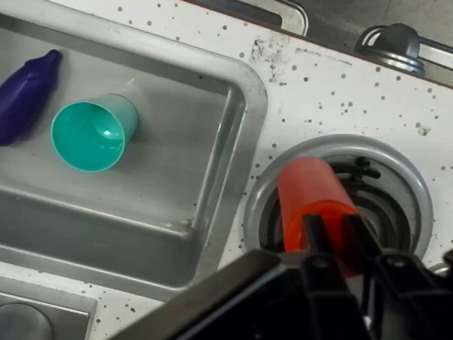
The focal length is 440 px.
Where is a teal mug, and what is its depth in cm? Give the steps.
Position in the image: (92, 135)
Edges: (88, 101), (105, 169)
Size in the image = sqrt((105 - 88)**2 + (169 - 101)**2) = 70 px
True size ~ 5.1 cm
Depth = focal length * true size / size in the image = 440 * 5.1 / 70 = 32.1 cm
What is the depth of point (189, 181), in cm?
37.2
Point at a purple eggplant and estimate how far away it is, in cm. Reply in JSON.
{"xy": [18, 105], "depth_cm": 33.5}
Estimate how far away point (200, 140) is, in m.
0.359
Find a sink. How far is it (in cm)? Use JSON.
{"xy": [164, 159], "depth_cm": 36.6}
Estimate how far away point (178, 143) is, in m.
0.361
